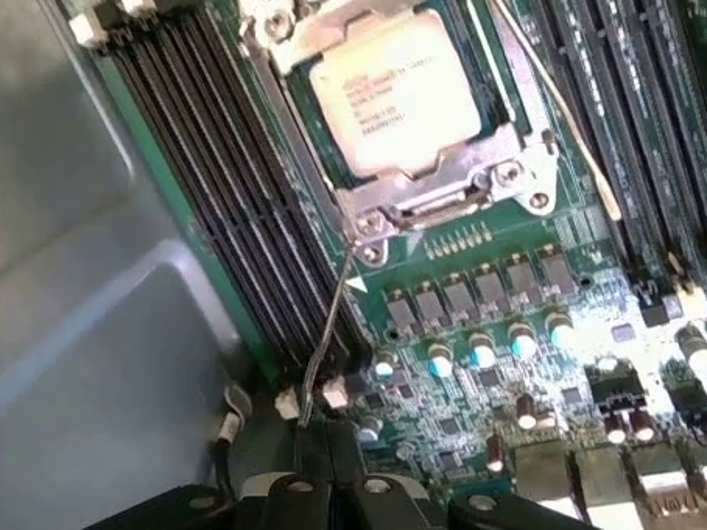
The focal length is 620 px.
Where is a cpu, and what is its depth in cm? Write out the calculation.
Position in the image: (391, 91)
Edges: (361, 24), (429, 168)
Size in pixels = √((429 − 361)² + (168 − 24)²) = 159 px
Actual size ≈ 4.7 cm
Distance from the camera = focal length × actual size ÷ size in pixels = 620 × 4.7 ÷ 159 = 18.3 cm
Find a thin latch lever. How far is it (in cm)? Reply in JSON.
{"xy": [326, 323], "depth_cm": 22.7}
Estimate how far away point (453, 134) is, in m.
0.183
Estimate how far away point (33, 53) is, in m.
0.194
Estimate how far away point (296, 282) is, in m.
0.225
